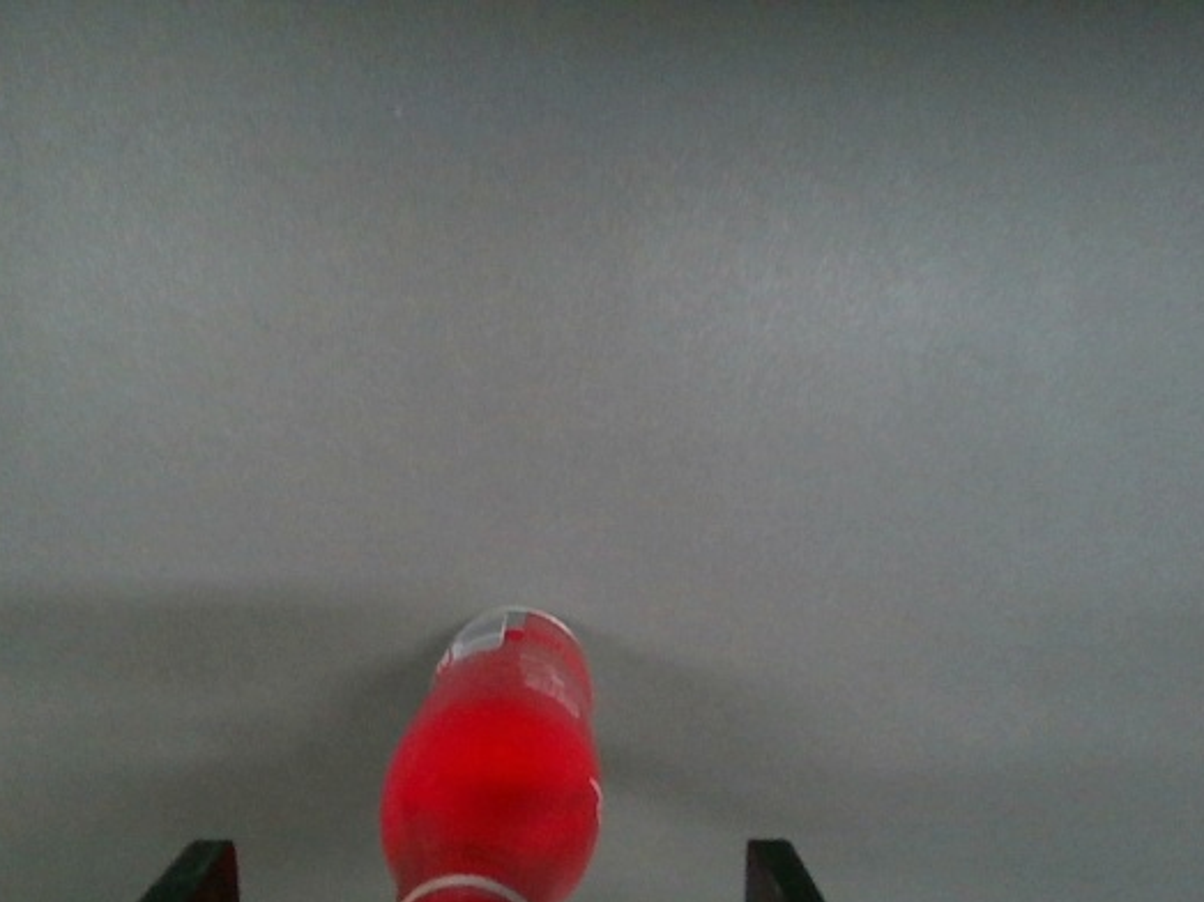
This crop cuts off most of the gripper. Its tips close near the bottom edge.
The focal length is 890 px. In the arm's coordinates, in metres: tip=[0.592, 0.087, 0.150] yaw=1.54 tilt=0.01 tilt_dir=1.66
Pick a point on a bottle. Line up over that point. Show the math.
Bottle: pixel (486, 795)
Spot straight below the gripper: (481, 858)
Error right in the picture ≈ 0.000 m
Error up in the picture ≈ 0.004 m
Picture right, in the arm's axes = (cos(yaw), sin(yaw)) = (cos(1.54), sin(1.54)) = (0.031, 1.000)
Picture up, in the arm's axes = (-sin(yaw), cos(yaw)) = (-1.000, 0.031)
Move = error right × picture right + error up × picture up = 0.000 × (0.031, 1.000) + 0.004 × (-1.000, 0.031) = (-0.004, 0.000) m
Target = tip + move = (0.592, 0.087) + (-0.004, 0.000) = (0.588, 0.087) m
Distance to move = √((-0.004)² + 0.000²) = 0.004 m
Lined up before the move (within 0.02 m)? 0.004 < 0.02, so yes
